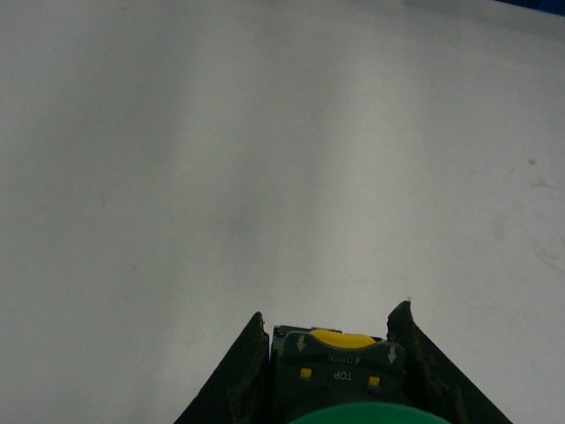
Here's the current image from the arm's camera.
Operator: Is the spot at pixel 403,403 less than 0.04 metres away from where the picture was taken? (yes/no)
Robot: no
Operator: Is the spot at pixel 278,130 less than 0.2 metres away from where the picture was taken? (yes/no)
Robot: no
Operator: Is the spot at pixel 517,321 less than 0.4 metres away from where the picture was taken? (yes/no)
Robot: yes
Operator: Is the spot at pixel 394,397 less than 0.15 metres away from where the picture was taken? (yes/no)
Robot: yes
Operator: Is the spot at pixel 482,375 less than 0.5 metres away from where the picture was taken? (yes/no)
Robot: yes
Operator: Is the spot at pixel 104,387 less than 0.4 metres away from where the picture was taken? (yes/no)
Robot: yes
